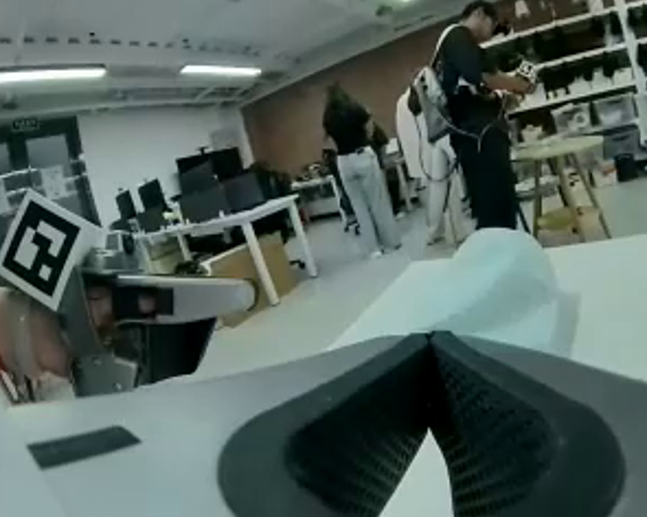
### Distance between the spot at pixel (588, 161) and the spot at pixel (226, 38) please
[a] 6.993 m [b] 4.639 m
b

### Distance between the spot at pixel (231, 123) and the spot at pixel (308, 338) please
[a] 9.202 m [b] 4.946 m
b

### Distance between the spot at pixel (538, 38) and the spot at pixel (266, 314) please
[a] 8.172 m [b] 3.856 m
b

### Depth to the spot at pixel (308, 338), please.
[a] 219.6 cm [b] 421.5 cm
a

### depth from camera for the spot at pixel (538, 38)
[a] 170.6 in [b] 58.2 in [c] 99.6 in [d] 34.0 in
c

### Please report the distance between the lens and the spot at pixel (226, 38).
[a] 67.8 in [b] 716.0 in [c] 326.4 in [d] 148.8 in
d

